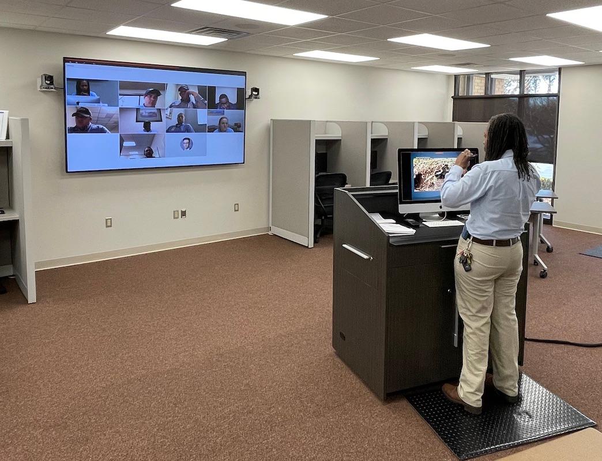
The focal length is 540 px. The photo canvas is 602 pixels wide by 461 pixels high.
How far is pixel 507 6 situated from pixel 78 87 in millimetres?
3538

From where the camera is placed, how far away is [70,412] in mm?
2539

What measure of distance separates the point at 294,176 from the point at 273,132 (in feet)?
2.19

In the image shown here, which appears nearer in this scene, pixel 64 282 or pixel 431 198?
pixel 431 198

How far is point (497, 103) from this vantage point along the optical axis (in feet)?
25.1

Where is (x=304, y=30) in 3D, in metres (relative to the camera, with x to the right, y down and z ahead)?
(0.03, -1.67, 4.50)

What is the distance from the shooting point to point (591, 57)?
5.98m

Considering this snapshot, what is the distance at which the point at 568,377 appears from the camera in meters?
2.91

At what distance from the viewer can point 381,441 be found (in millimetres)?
2314

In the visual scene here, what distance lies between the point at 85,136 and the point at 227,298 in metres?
2.08

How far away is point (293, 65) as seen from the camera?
6.43 m

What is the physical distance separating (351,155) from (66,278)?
135 inches

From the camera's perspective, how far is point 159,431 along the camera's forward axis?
238cm

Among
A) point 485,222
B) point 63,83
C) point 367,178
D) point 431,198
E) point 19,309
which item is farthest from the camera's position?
point 367,178

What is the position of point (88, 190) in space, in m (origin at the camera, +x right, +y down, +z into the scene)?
(-2.01, -0.38, 5.09)

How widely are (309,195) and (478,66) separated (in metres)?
3.06

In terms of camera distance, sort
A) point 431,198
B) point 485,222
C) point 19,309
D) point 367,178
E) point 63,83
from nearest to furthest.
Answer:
point 485,222, point 431,198, point 19,309, point 63,83, point 367,178

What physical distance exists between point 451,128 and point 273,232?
8.87 feet

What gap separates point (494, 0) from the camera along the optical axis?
3387 millimetres

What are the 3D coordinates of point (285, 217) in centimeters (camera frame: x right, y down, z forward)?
(-18, -15, 622)

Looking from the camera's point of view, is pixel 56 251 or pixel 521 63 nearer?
pixel 56 251

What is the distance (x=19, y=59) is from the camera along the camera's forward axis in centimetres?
458

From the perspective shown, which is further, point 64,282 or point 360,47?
point 360,47
